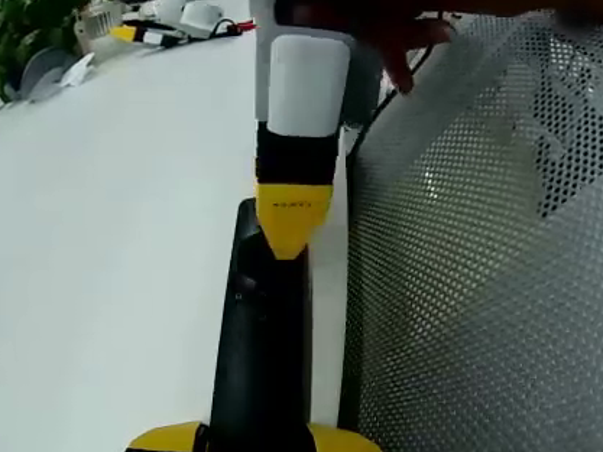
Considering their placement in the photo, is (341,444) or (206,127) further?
(206,127)

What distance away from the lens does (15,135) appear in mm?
270

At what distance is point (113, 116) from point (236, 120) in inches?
5.75

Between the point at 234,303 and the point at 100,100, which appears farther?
the point at 100,100

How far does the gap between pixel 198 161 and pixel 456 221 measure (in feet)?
0.593

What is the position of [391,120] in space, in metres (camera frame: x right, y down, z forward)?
(0.062, -0.072, 0.193)

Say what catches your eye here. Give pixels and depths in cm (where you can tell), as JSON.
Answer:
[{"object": "green plant", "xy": [18, 25]}, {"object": "white table", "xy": [39, 277], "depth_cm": 14.1}, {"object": "black remote", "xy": [256, 335], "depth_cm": 12.5}]

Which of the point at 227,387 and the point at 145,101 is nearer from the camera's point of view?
the point at 227,387

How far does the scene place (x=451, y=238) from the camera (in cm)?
12.4

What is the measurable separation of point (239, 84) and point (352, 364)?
31.3 cm

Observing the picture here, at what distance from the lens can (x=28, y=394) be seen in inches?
3.65

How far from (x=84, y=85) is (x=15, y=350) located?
16.76 inches

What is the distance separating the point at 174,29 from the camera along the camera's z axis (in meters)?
0.446

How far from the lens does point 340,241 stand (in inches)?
7.02

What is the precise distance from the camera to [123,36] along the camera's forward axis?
390 mm

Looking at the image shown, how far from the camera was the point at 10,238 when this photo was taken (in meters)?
0.158

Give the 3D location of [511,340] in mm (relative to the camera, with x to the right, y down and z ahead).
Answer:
(75, 35, 83)

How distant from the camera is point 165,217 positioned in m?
0.181
